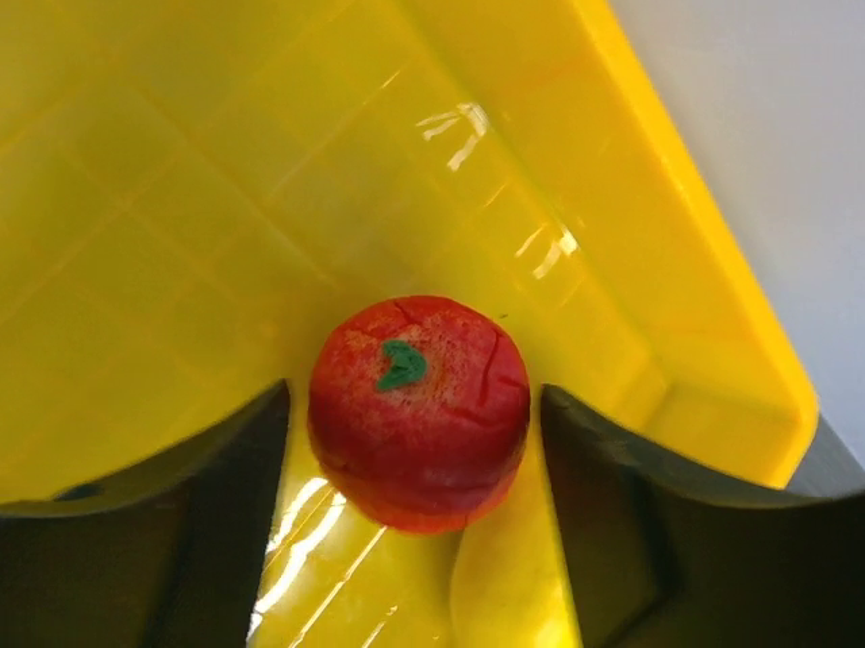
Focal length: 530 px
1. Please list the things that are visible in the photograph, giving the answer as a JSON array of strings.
["red tomato-like object with a green mark", "yellow plastic bin", "two dark gripper fingers", "pale grey surface"]
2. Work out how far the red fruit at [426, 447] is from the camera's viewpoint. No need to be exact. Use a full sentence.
The depth of the red fruit at [426, 447] is 13 cm.
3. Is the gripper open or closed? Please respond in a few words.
Partly open
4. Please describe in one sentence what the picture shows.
The picture shows a round, red, tomato-like object with a green mark on top, positioned between two dark gripper fingers in a glossy yellow plastic bin.
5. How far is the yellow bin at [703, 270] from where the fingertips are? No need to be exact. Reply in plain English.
Straight-line range from the fingertips to the yellow bin at [703, 270]: 11 cm.
